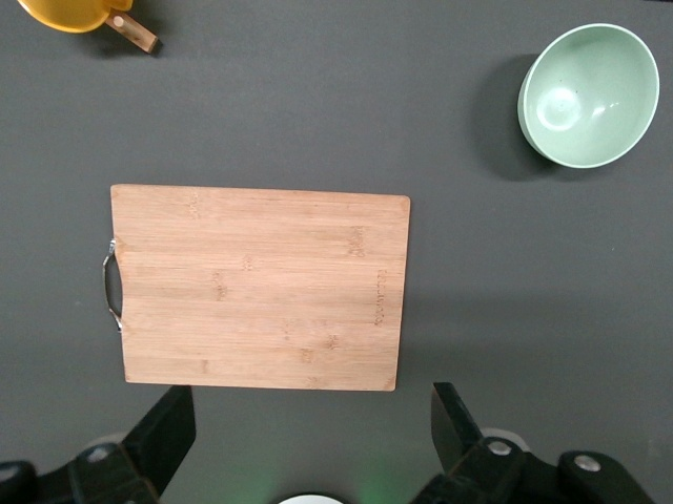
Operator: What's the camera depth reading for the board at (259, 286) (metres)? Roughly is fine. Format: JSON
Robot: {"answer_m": 0.47}
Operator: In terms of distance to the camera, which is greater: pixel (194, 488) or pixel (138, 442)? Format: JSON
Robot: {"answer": "pixel (194, 488)"}
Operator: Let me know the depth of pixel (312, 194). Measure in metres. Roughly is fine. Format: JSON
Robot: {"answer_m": 0.45}
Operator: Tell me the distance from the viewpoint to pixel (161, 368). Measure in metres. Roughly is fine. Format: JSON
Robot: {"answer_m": 0.49}
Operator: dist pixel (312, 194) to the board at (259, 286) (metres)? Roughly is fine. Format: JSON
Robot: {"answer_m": 0.12}
